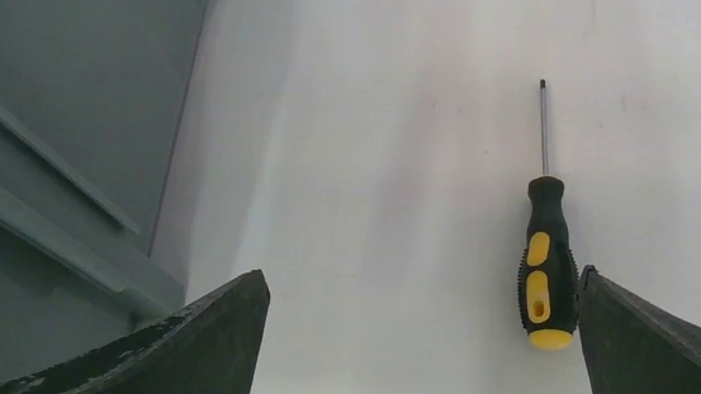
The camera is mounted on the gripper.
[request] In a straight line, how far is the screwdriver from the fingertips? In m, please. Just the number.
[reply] 0.100
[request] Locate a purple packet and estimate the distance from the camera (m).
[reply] purple packet not found
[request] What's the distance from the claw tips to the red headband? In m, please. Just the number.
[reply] not visible
